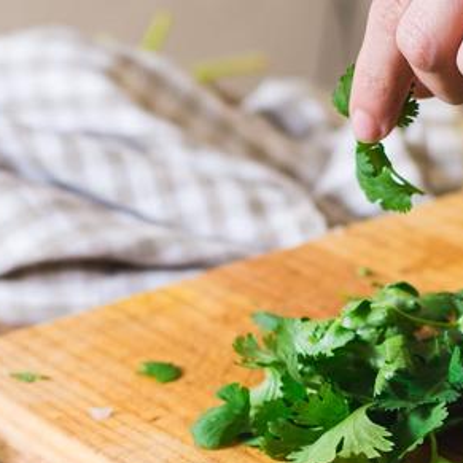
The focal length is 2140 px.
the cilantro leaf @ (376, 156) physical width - 1 inch
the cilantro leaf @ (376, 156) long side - 2 inches
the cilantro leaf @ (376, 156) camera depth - 31 inches
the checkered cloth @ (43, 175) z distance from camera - 42 inches
